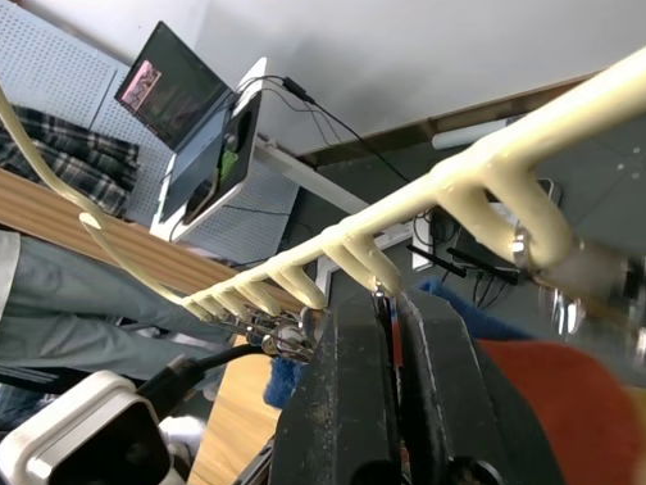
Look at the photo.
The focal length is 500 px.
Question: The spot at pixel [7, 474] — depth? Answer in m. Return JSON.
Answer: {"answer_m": 0.160}

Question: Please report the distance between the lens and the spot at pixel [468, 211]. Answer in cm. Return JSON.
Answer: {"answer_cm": 8.6}

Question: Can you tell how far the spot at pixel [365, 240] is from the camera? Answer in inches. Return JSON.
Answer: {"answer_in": 4.1}

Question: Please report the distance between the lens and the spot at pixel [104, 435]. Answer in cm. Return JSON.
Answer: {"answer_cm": 17.0}

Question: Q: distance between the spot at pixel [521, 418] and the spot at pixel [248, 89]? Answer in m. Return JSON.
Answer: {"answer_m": 1.190}

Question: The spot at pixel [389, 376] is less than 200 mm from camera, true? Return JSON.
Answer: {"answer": true}

